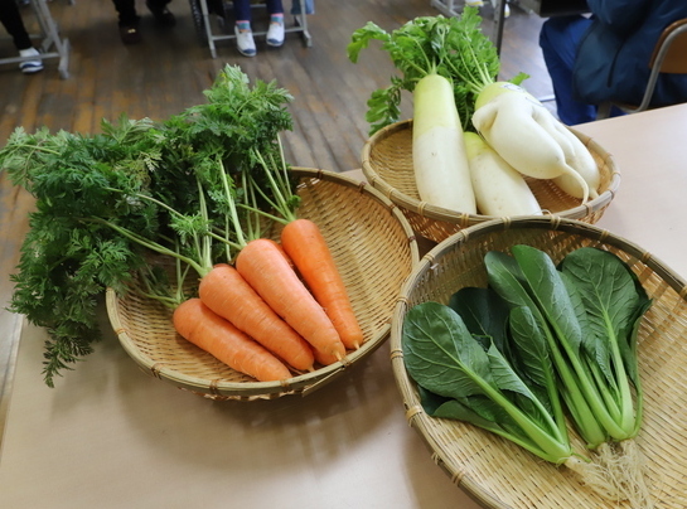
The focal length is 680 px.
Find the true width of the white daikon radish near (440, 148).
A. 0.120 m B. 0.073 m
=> B
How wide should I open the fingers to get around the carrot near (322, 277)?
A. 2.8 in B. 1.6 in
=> B
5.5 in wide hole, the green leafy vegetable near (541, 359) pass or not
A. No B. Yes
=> A
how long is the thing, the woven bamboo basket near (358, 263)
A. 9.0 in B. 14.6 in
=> B
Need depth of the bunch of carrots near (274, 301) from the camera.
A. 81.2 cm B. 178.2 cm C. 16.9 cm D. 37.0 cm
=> A
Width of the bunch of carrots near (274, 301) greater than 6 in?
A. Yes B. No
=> A
